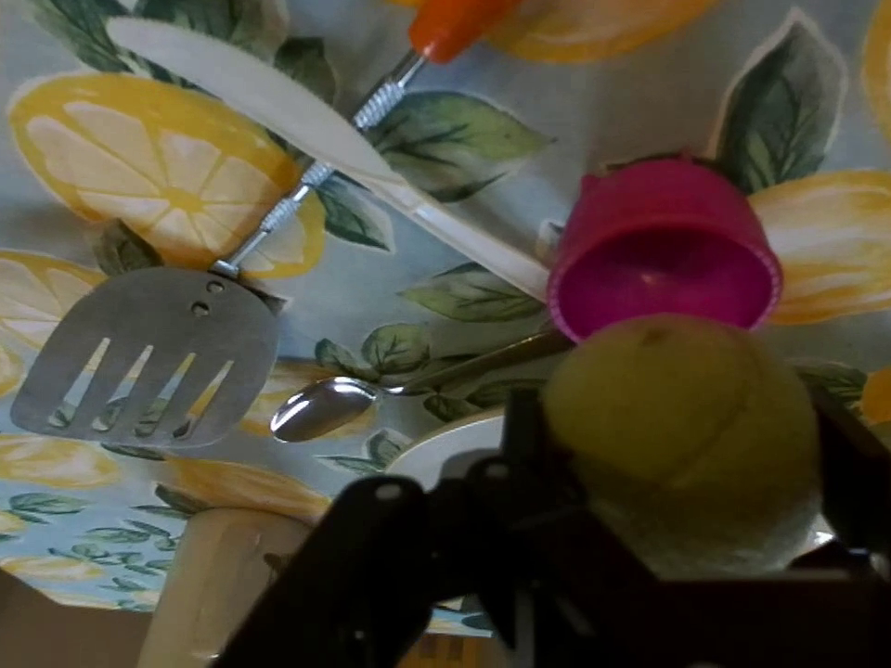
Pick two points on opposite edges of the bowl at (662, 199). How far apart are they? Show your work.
Physical size ≈ 5.1 cm
Edges: (556, 255), (766, 237)
Apparent size = √((766 - 556)² + (255 - 237)²) = 211 px
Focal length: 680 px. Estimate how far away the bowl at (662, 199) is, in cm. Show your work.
Distance = focal length · physical size / apparent size = 680 · 5.1 / 211 = 16.4 cm
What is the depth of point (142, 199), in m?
0.199
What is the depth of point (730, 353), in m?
0.149
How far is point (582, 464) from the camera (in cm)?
14.4
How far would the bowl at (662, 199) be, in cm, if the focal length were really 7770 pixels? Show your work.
Distance = focal length · physical size / apparent size = 7770 · 5.1 / 211 = 187.8 cm
